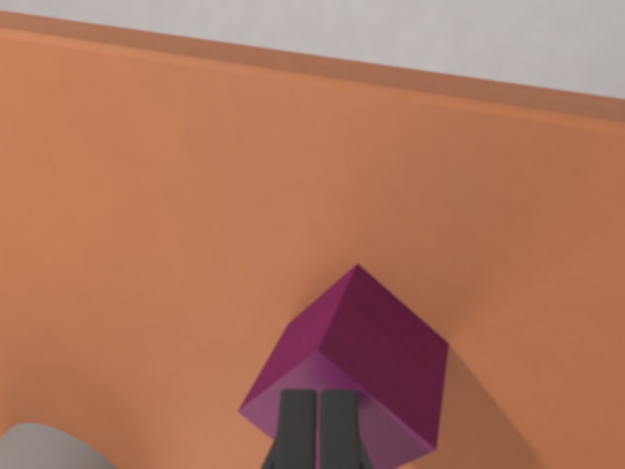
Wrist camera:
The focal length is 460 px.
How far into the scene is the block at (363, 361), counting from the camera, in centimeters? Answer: 11.3 centimeters.
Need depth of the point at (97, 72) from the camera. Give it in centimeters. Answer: 13.5 centimeters.
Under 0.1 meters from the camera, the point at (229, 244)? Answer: No.
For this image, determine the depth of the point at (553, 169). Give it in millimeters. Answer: 106 millimeters.
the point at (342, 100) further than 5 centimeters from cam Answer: Yes.
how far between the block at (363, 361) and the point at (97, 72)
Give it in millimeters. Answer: 110 millimeters.
